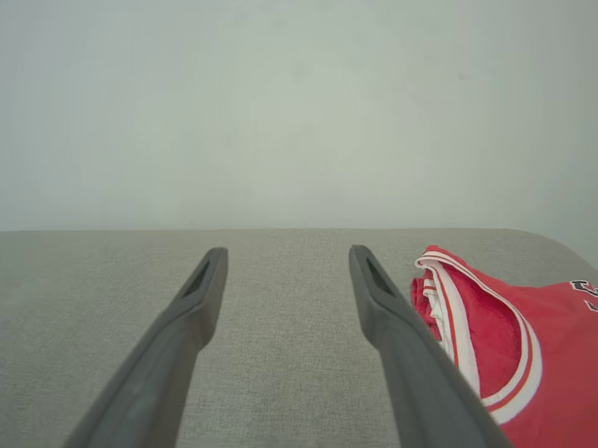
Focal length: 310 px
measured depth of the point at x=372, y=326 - 8 cm
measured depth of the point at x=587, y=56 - 48 cm
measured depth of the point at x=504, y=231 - 48 cm
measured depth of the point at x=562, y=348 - 22 cm
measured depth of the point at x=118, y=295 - 33 cm
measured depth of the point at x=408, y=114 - 54 cm
